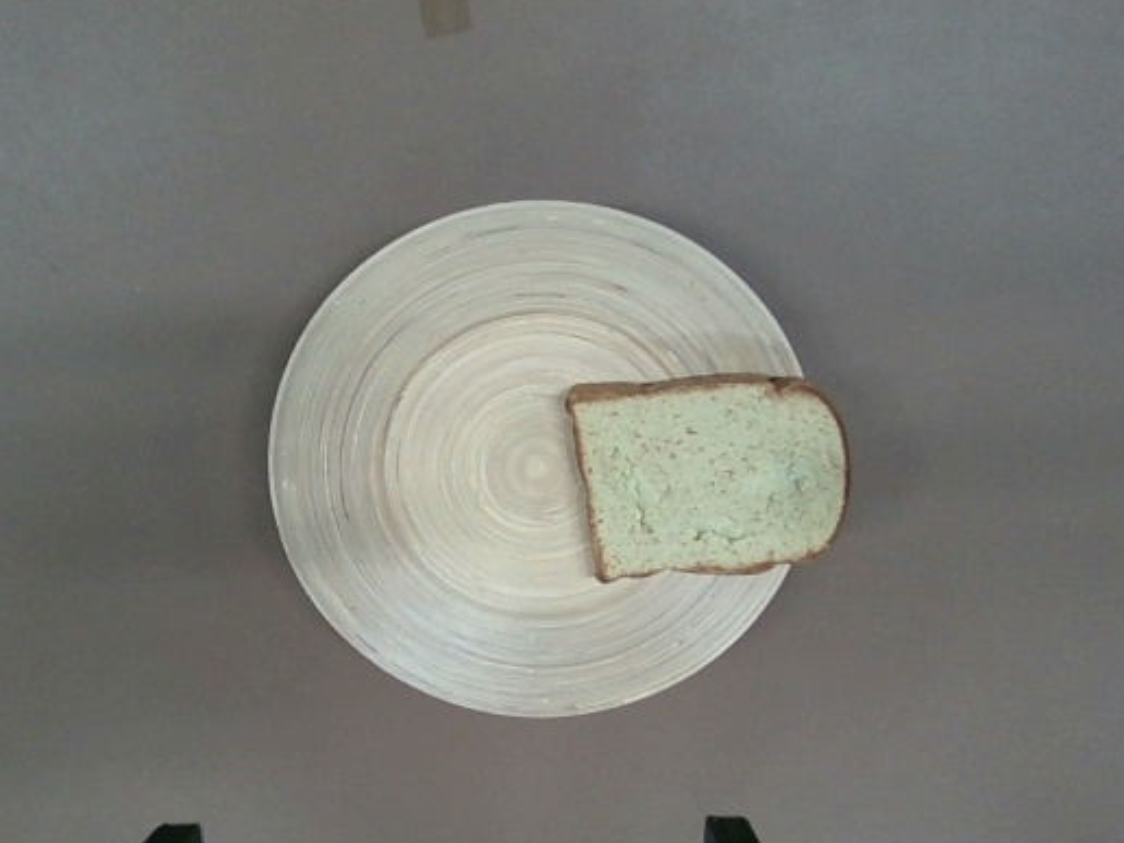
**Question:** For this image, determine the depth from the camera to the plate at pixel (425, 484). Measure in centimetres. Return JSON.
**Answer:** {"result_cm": 50}

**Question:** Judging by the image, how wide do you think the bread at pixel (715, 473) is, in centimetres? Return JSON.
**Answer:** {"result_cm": 14}

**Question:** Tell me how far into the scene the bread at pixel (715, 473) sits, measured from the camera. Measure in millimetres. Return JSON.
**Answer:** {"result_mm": 456}

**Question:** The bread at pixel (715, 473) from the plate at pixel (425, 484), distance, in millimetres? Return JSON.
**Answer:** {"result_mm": 166}

